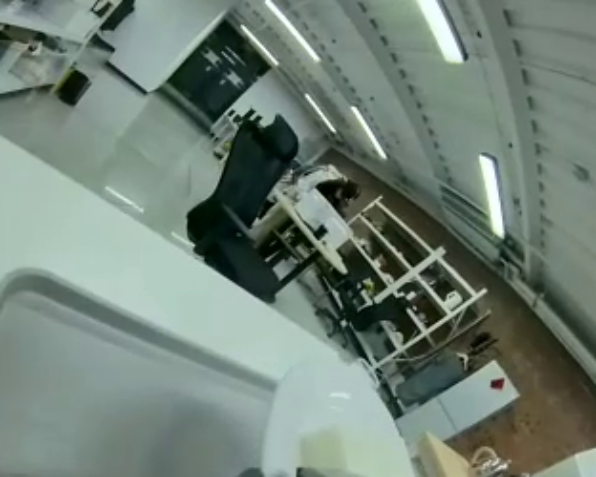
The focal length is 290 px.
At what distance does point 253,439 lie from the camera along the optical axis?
0.16 metres

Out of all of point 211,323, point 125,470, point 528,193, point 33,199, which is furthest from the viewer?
point 528,193

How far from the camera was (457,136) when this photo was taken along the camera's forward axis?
2.98m

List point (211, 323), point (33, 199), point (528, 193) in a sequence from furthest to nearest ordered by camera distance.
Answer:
1. point (528, 193)
2. point (211, 323)
3. point (33, 199)

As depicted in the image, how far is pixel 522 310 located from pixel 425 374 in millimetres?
1487

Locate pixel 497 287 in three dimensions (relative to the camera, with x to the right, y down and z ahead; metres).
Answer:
(2.501, 0.466, 3.233)

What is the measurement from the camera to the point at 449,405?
2.37m

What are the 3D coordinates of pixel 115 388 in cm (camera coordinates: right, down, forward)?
(-9.5, 7.2, 11.8)

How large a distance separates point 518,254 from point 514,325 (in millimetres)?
824

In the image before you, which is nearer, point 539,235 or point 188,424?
point 188,424

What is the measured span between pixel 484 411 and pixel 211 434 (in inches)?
123.13

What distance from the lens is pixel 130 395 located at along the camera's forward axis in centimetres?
12.1

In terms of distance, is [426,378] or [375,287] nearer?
[426,378]

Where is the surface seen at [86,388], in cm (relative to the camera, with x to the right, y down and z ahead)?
(-10.3, 6.6, 10.6)

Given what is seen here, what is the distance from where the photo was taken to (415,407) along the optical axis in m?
2.65

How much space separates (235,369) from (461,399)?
308.6 cm

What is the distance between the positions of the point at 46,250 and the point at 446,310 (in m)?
3.56

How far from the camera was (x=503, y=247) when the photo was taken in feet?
10.36

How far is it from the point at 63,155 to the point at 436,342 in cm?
386.8

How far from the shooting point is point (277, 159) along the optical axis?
1.49 meters

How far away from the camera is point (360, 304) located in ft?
11.04

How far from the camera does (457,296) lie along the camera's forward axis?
314.0 cm
